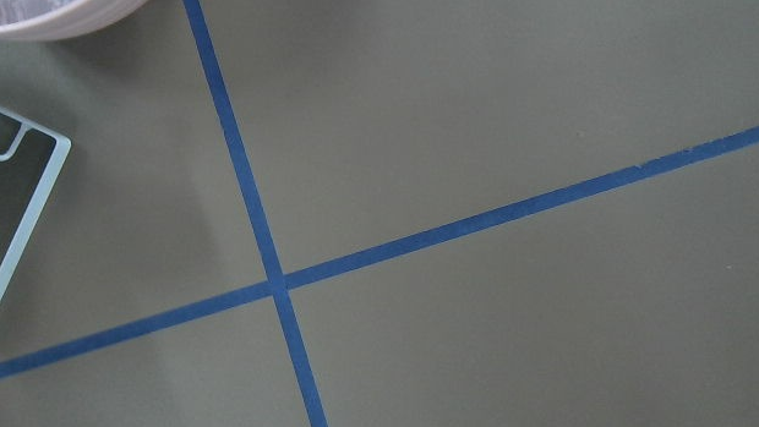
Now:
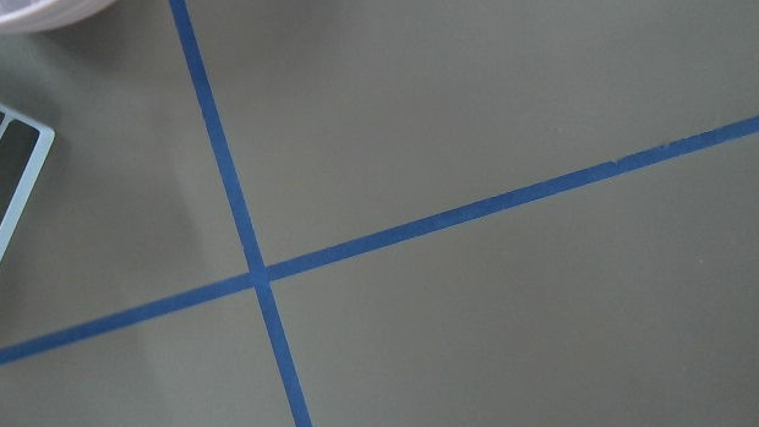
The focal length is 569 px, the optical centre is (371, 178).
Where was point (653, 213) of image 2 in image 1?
[678, 219]
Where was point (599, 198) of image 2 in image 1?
[624, 204]
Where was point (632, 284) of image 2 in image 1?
[657, 291]
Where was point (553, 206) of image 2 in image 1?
[578, 211]
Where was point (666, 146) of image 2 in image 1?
[692, 150]
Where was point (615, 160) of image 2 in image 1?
[640, 165]
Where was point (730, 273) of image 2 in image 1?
[756, 280]
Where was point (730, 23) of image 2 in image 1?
out of view
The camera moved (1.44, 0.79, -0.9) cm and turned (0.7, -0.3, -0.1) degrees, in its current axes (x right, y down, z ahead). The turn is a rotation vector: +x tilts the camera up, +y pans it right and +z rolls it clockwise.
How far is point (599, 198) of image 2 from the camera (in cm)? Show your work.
Match in image 1: (624, 204)
Lens distortion: small
Without the rotation = (624, 204) rotated by (-0.7, 0.3, 0.1) degrees = (628, 211)
Shift in x = 628 - 599 = 29 px
Pixels from centre = 628 - 371 = 257 px
Depth = (focal length × move right - pixels from centre × move ahead) / shift = (569 × 1.44 - 257 × (-0.9)) / 29 = (819.36 - (-231.3)) / 29 = 1050.66 / 29 = 36.2 cm
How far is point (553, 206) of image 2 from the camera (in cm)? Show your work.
Match in image 1: (578, 211)
Lens distortion: small
Without the rotation = (578, 211) rotated by (-0.7, 0.3, 0.1) degrees = (581, 218)
Shift in x = 581 - 553 = 28 px
Pixels from centre = 581 - 371 = 210 px
Depth = (focal length × move right - pixels from centre × move ahead) / shift = (569 × 1.44 - 210 × (-0.9)) / 28 = (819.36 - (-189)) / 28 = 1008.36 / 28 = 36.0 cm
